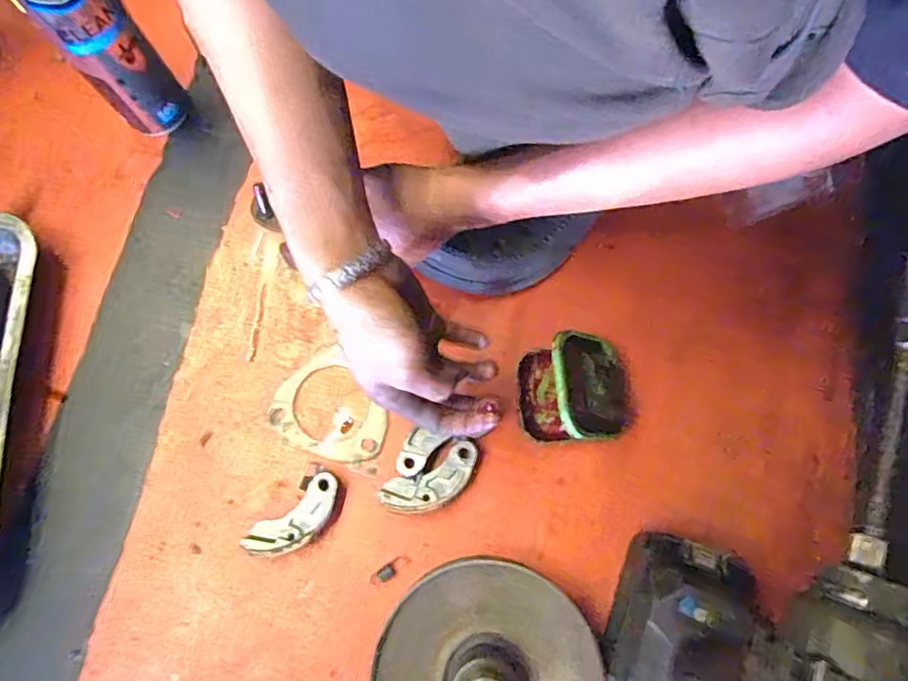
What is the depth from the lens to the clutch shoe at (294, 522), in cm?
44.8
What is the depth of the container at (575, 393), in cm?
44.8
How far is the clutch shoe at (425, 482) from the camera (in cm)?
45.4
